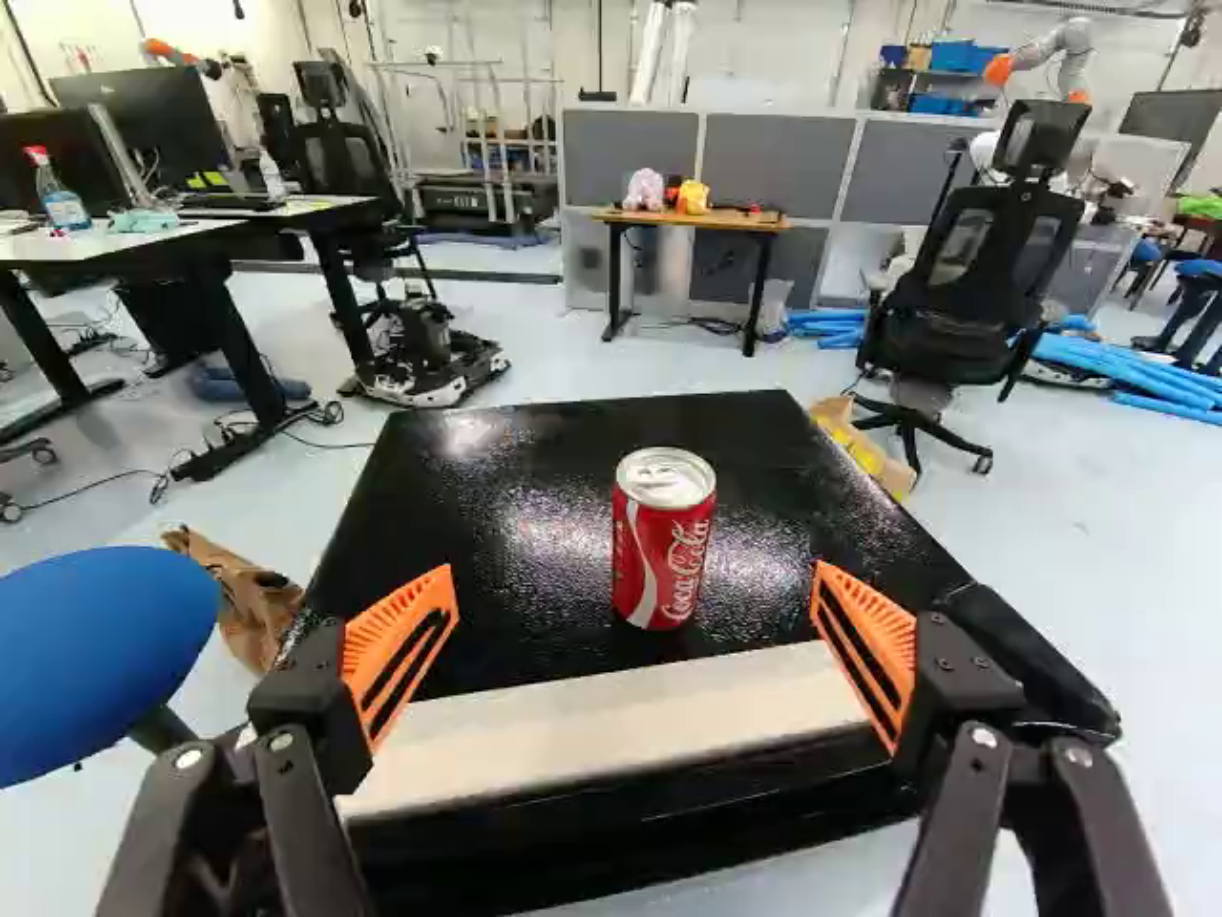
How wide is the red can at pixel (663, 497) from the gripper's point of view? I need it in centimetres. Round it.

About 5 centimetres.

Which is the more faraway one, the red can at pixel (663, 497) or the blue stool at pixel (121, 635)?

The blue stool.

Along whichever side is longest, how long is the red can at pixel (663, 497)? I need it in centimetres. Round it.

About 11 centimetres.

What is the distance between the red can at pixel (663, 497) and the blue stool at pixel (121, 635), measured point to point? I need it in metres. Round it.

About 0.65 metres.

